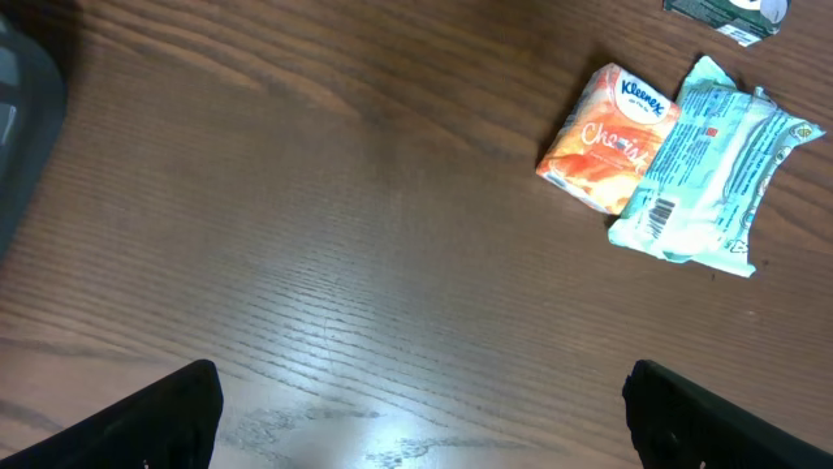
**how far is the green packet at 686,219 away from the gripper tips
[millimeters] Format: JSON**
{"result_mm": 225}

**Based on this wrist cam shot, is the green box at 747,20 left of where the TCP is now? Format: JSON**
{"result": false}

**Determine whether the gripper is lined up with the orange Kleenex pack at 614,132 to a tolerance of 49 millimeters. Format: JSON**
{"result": false}

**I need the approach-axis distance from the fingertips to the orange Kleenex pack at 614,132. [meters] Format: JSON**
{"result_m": 0.172}

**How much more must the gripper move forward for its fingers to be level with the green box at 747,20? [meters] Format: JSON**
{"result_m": 0.209}

